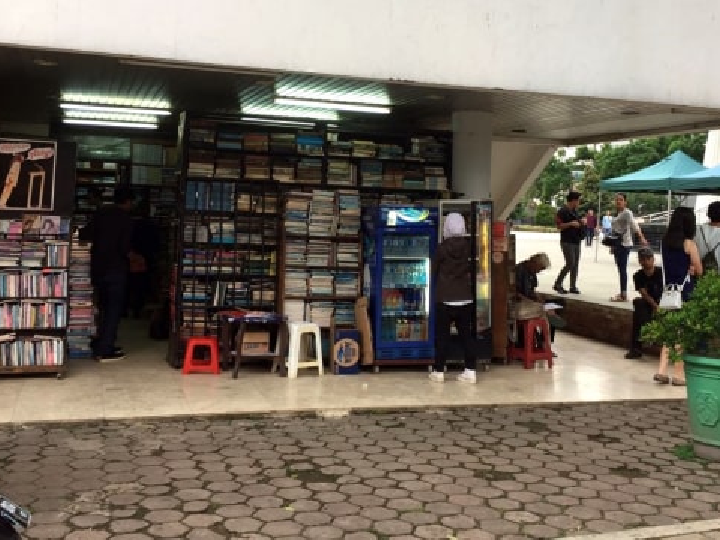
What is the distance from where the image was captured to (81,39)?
5.67 meters

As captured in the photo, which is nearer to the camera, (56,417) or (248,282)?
(56,417)

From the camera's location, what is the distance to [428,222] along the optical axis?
7.85 meters

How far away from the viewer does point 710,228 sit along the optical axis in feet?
25.5

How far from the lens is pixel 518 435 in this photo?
5836mm

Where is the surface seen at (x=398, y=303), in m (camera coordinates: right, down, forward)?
(0.39, 0.35, 8.01)

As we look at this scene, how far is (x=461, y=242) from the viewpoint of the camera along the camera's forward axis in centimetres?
735

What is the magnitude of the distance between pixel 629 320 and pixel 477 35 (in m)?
4.68

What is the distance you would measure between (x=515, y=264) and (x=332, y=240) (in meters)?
2.10

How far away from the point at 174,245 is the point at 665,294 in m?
5.19

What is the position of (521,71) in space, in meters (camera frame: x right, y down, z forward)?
(1.39, -1.72, 6.70)

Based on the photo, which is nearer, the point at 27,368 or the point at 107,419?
the point at 107,419

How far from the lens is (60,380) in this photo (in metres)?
7.12

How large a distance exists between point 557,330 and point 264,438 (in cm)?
662

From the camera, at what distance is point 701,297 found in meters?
5.27

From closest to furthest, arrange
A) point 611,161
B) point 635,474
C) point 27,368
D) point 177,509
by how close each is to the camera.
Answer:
point 177,509 → point 635,474 → point 27,368 → point 611,161

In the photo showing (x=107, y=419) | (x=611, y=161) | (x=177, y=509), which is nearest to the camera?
(x=177, y=509)

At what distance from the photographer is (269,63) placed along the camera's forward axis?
610 centimetres

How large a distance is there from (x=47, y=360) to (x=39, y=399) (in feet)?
2.75

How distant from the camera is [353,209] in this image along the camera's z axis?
8136 millimetres

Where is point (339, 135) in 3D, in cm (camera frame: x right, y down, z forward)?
(-22, -150, 873)

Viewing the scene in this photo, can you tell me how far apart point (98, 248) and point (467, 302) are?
3.74m

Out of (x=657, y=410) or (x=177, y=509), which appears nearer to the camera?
(x=177, y=509)
